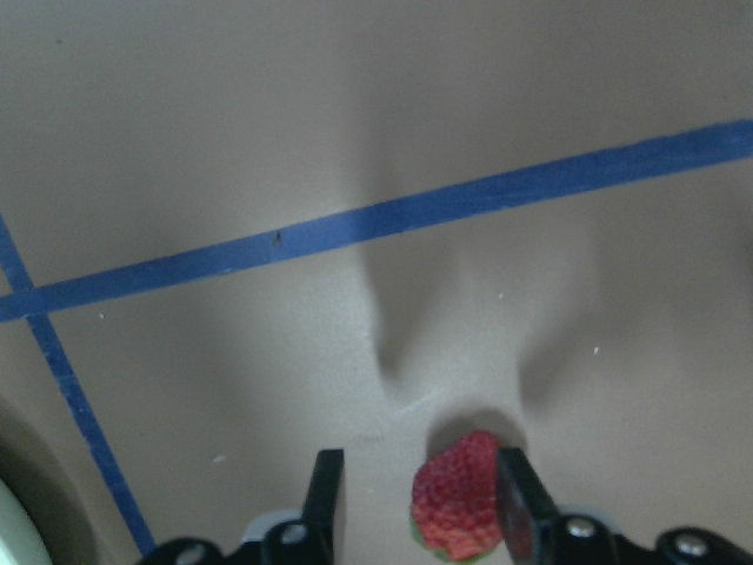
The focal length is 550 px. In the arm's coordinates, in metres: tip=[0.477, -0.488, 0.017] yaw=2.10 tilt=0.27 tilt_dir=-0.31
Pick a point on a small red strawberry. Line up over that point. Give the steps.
Small red strawberry: at (453, 511)
Where the gripper would land: (428, 440)
Gap right in the picture: about 0.010 m
Gap up in the picture: about -0.008 m
Picture right, in the arm's axes = (cos(yaw), sin(yaw)) = (cos(2.10), sin(2.10)) = (-0.505, 0.863)
Picture up, in the arm's axes = (-sin(yaw), cos(yaw)) = (-0.863, -0.505)
Move = gap right * picture right + gap up * picture up = 0.010 * (-0.505, 0.863) + (-0.008) * (-0.863, -0.505) = (0.002, 0.013) m
Goal = tip + move = (0.477, -0.488) + (0.002, 0.013) = (0.479, -0.475) m
Distance to move = sqrt(0.002^2 + 0.013^2) = 0.013 m
Lined up before the move (within 0.02 m)? 0.013 < 0.02, so yes
